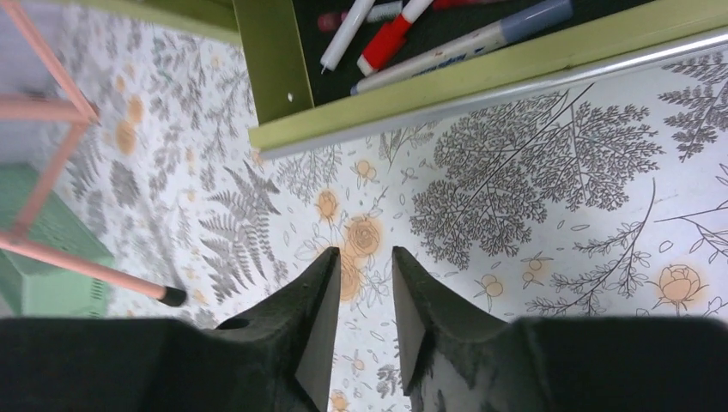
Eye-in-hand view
**Question:** Were the wrist camera rolled upside down about its lens axis, would the red cap @ (387, 42) show up to the left or right of the marker @ (524, 26)? Format: JSON
**Answer:** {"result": "right"}

**Question:** Sweeping across the picture rightward, which of the red cap @ (387, 42) or the marker @ (524, 26) gets touched first? Format: JSON
**Answer:** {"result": "the red cap"}

